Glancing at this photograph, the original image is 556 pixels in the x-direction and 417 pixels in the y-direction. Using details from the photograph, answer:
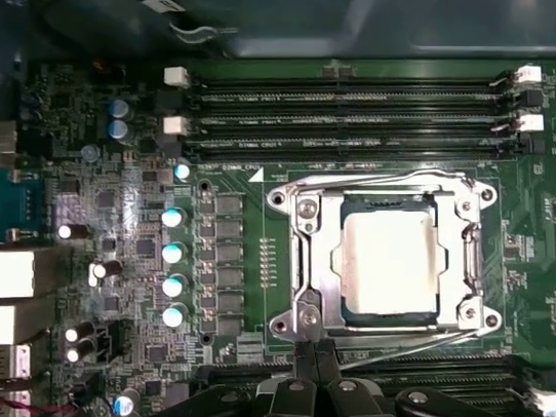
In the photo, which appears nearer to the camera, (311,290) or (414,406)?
(414,406)

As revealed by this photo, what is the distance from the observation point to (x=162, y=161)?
0.182 m

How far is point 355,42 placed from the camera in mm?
172

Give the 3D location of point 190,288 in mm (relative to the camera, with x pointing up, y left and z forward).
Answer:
(-35, 39, 181)

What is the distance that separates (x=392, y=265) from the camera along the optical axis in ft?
0.570

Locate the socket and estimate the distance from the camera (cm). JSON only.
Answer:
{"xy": [306, 245], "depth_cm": 17.7}

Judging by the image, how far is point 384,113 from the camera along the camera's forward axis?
18.1 cm

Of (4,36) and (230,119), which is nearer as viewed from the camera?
(4,36)

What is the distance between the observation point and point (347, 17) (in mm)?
153

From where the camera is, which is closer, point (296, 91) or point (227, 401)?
point (227, 401)

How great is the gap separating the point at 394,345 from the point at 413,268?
1.41 inches

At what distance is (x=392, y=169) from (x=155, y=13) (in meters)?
0.115

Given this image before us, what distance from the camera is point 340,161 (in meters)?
0.181

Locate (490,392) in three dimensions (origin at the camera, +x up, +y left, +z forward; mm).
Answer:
(-81, -93, 176)

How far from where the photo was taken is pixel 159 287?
181 mm

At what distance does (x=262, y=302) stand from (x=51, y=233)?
0.319 feet

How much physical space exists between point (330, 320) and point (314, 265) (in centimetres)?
2.5

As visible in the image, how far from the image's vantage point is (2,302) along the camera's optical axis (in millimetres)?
153

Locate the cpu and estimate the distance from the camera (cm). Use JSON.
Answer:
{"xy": [387, 257], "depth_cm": 17.4}
